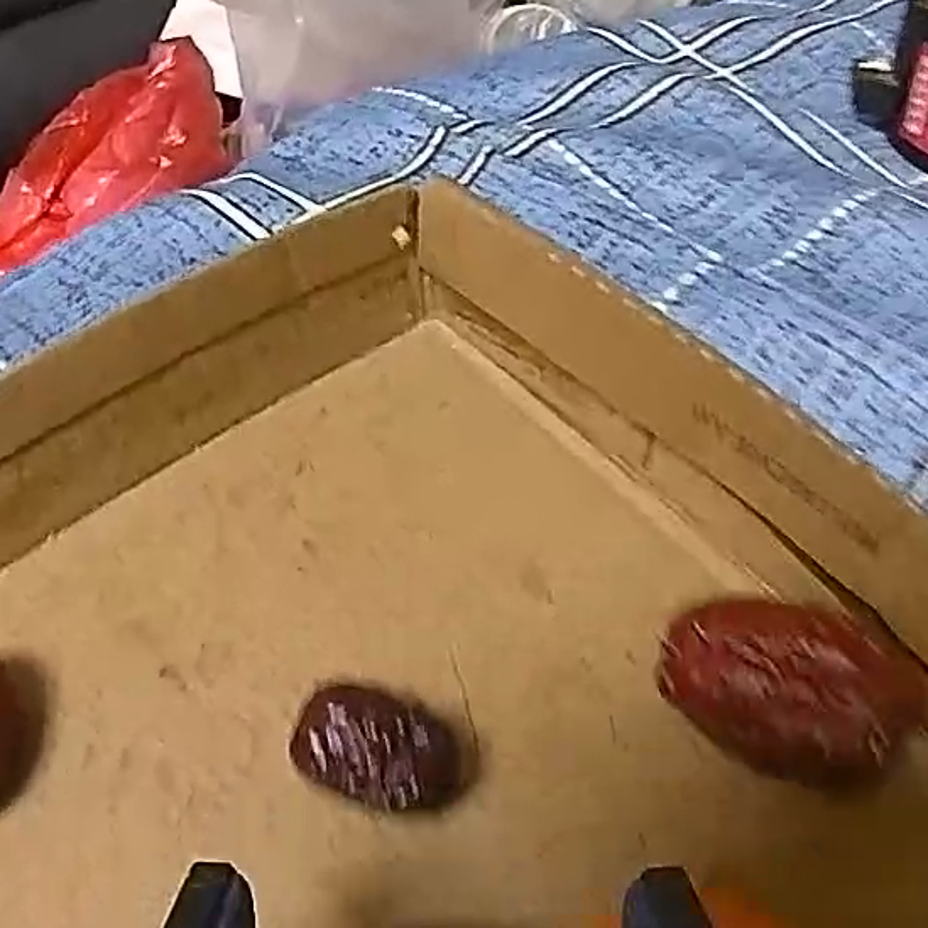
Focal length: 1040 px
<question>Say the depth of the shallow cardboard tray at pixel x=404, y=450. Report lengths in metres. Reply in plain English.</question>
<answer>It's roughly 0.214m from the lens.</answer>
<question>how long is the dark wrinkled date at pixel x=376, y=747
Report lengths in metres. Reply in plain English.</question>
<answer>Estimated 0.028m.</answer>
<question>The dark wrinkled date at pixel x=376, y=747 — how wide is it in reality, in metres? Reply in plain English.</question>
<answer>Somewhere near 0.018m.</answer>
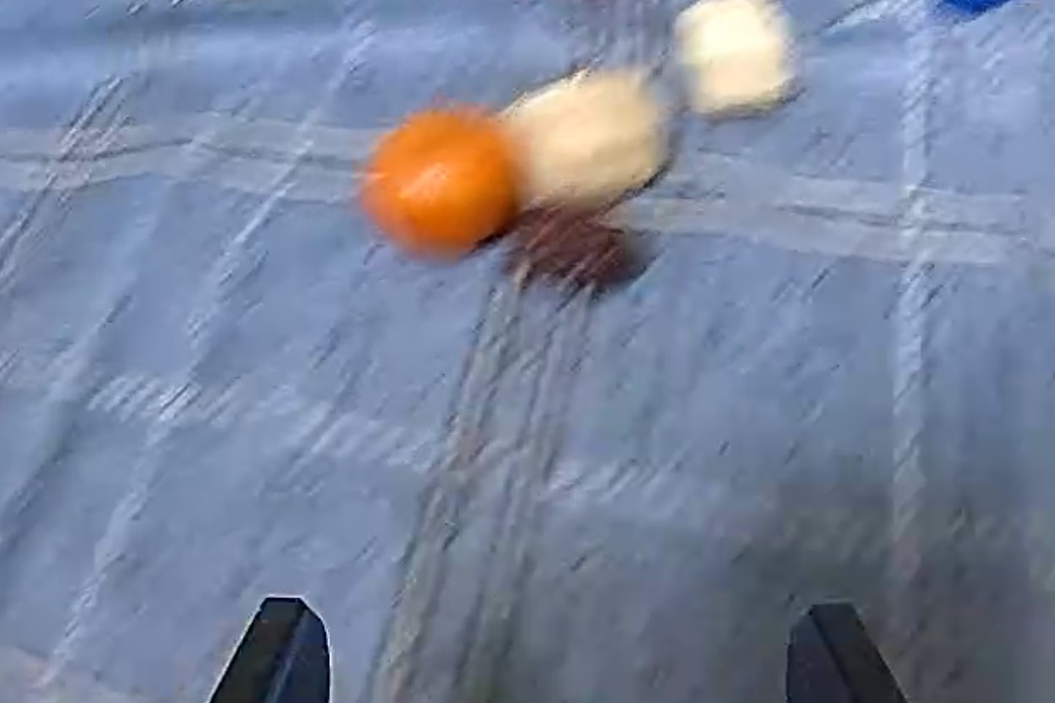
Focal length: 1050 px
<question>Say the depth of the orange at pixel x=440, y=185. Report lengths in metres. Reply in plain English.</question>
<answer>It's roughly 0.223m from the lens.</answer>
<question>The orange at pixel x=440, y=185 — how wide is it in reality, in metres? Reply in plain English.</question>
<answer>Somewhere near 0.035m.</answer>
